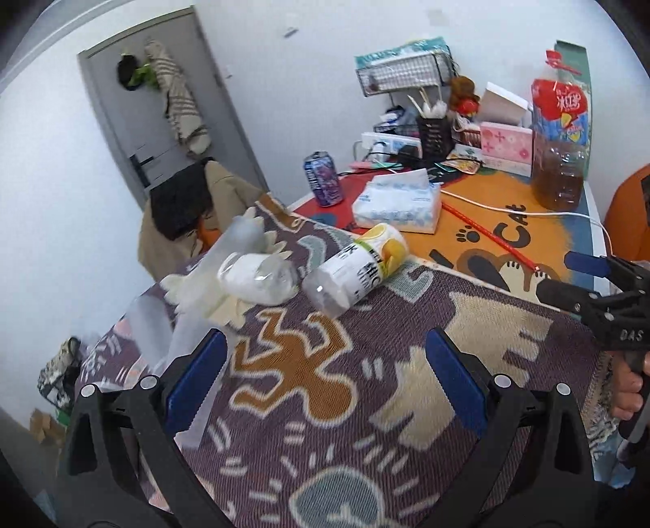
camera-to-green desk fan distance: No green desk fan in this image.
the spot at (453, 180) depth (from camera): 49cm.
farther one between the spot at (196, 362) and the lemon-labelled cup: The lemon-labelled cup.
